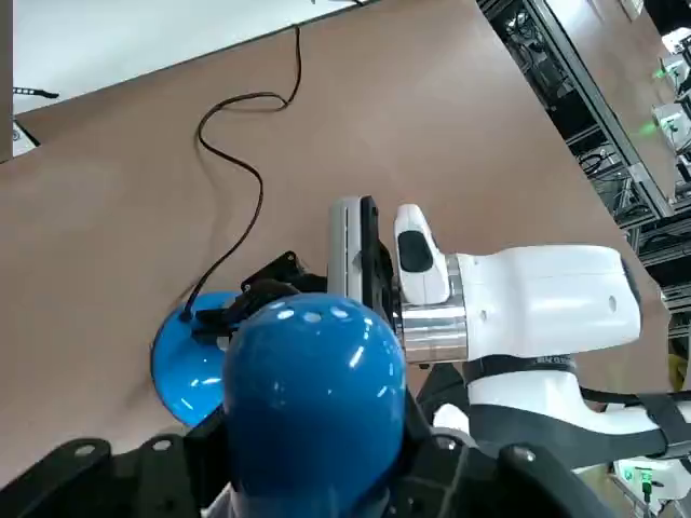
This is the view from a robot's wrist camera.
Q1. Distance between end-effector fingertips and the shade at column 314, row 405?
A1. About 5.0 centimeters.

